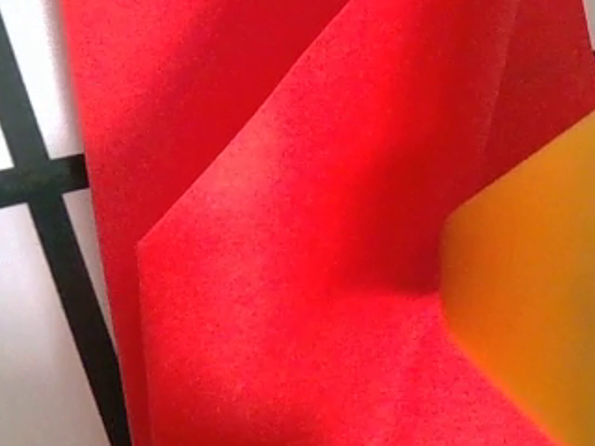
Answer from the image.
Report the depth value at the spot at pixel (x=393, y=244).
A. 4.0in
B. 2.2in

A.

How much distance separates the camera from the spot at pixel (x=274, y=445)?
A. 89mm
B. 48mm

A.

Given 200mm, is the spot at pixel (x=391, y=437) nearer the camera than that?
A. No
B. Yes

B.

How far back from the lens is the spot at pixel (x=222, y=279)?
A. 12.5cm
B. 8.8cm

B.

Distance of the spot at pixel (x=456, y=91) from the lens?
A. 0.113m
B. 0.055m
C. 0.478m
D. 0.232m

A.

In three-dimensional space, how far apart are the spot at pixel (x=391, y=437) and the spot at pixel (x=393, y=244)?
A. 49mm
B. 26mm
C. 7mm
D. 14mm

B.

